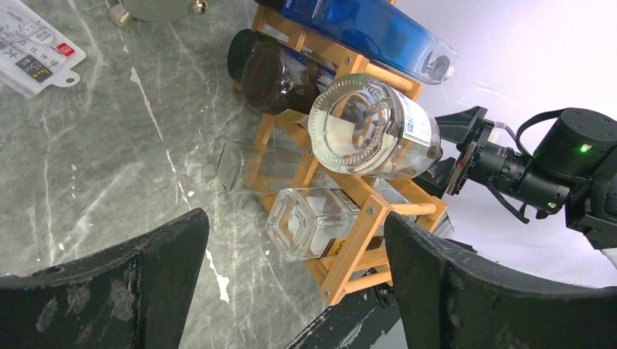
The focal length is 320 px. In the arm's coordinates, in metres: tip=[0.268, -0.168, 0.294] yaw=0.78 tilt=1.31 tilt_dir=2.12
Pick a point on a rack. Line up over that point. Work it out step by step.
Rack: at (330, 269)
Spot straight below the gripper: (134, 251)
Gap right in the image ≈ 0.152 m
Gap up in the image ≈ -0.015 m
Image right, in the arm's axes = (cos(yaw), sin(yaw)) = (cos(0.78), sin(0.78)) = (0.711, 0.703)
Image up, in the arm's axes = (-sin(yaw), cos(yaw)) = (-0.703, 0.711)
Move = gap right * image right + gap up * image up = 0.152 * (0.711, 0.703) + (-0.015) * (-0.703, 0.711) = (0.119, 0.096) m
New position = tip + move = (0.268, -0.168) + (0.119, 0.096) = (0.387, -0.072) m
Distance to move = sqrt(0.119^2 + 0.096^2) = 0.153 m
Lined up already (within 0.02 m)? 0.153 >= 0.02, so no
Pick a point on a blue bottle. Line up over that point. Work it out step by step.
Blue bottle: at (367, 25)
Spot straight below the gripper: (134, 251)
Gap right in the image ≈ 0.134 m
Gap up in the image ≈ 0.240 m
Image right, in the arm's axes = (cos(yaw), sin(yaw)) = (cos(0.78), sin(0.78)) = (0.711, 0.703)
Image up, in the arm's axes = (-sin(yaw), cos(yaw)) = (-0.703, 0.711)
Move = gap right * image right + gap up * image up = 0.134 * (0.711, 0.703) + 0.240 * (-0.703, 0.711) = (-0.073, 0.265) m
New position = tip + move = (0.268, -0.168) + (-0.073, 0.265) = (0.195, 0.097) m
Distance to move = sqrt((-0.073)^2 + 0.265^2) = 0.275 m
Lined up already (within 0.02 m)? 0.275 >= 0.02, so no
